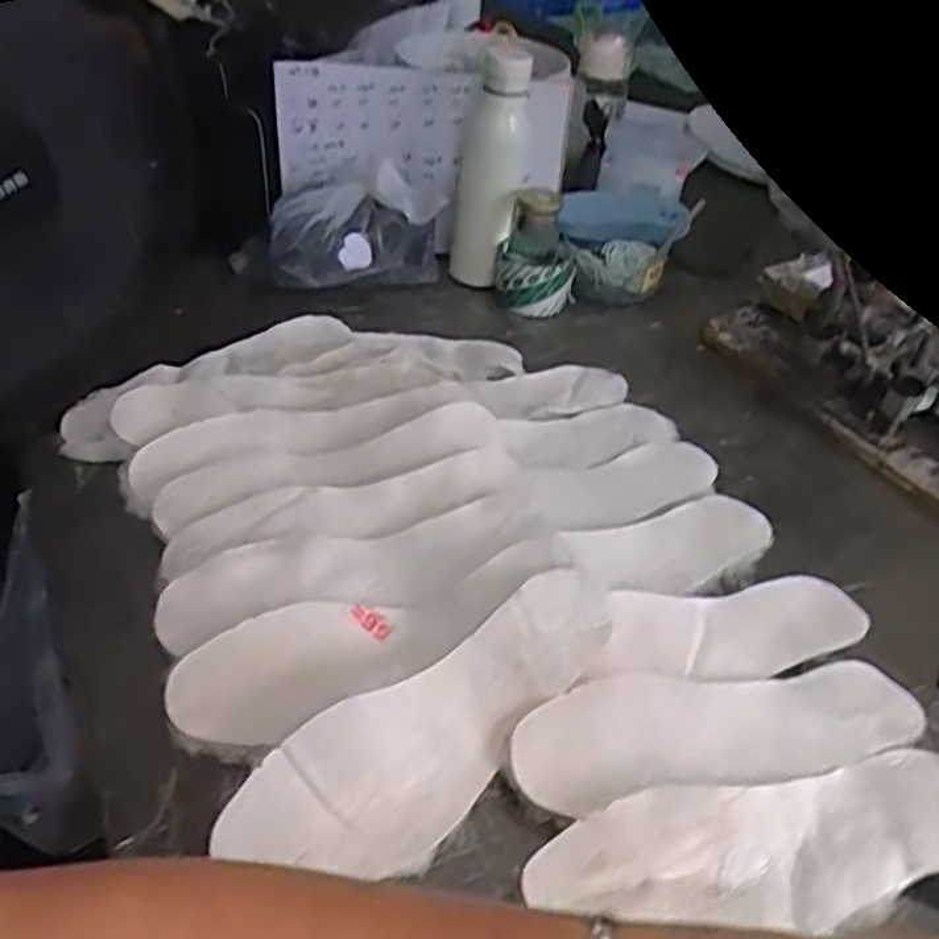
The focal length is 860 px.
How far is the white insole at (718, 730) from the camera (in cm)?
52.1
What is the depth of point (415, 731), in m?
0.491
